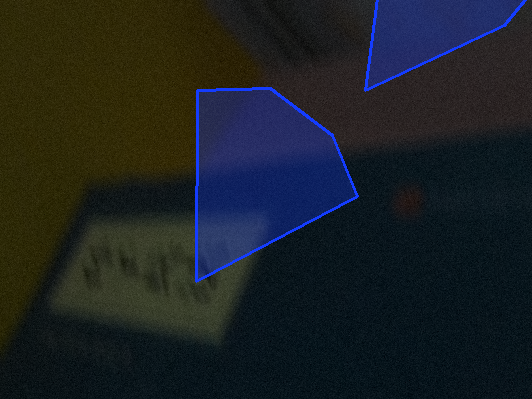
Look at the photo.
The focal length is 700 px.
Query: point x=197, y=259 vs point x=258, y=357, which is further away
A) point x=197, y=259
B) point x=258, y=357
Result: A
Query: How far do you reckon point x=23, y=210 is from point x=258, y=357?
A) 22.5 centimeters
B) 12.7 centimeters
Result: B
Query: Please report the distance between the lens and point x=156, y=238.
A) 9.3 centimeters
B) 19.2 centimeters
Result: B
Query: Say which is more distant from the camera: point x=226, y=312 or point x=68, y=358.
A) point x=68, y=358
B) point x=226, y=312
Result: A
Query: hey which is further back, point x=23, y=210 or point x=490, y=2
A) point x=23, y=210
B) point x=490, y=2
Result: B
